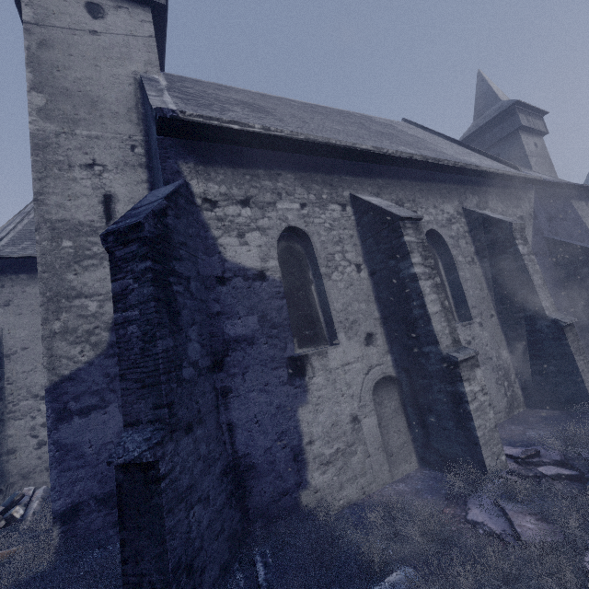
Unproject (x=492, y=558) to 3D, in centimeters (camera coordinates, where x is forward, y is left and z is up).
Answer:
(312, -210, -279)

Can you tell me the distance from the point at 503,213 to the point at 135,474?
1216 centimetres

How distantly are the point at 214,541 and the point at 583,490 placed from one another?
206 inches

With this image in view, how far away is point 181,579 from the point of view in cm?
315

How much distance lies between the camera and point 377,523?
14.0 feet

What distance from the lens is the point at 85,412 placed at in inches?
231

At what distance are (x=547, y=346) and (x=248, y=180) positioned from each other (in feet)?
27.7

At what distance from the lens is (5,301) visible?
9.01m

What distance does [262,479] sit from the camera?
4.79 meters

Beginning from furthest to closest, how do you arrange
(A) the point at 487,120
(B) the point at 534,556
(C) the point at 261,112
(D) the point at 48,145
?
(A) the point at 487,120, (C) the point at 261,112, (D) the point at 48,145, (B) the point at 534,556

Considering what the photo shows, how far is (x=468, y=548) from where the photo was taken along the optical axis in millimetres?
3475

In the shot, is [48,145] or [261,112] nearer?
[48,145]

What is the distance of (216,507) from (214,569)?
63 centimetres

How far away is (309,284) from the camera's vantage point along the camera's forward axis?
6.44 metres

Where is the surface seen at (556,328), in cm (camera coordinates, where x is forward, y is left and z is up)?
(738, -656, -84)

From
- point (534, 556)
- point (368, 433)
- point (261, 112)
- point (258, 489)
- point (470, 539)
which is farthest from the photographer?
point (261, 112)

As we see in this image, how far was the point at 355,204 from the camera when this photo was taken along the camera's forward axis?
6.98 m

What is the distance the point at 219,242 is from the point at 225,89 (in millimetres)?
8364

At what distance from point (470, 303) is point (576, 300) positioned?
5.40m

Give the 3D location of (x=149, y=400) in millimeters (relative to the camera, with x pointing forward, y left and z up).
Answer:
(3527, 1736, -1273)

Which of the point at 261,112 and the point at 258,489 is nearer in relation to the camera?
the point at 258,489

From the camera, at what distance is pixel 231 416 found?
15.8 ft

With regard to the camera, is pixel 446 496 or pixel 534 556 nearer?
pixel 534 556
